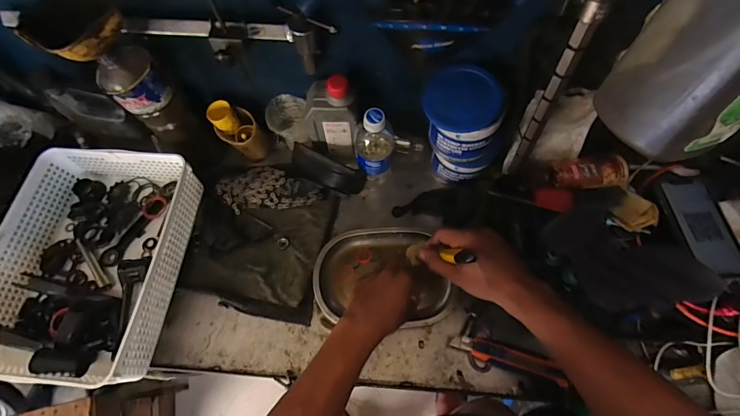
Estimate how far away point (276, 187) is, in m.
0.63
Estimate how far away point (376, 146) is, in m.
0.56
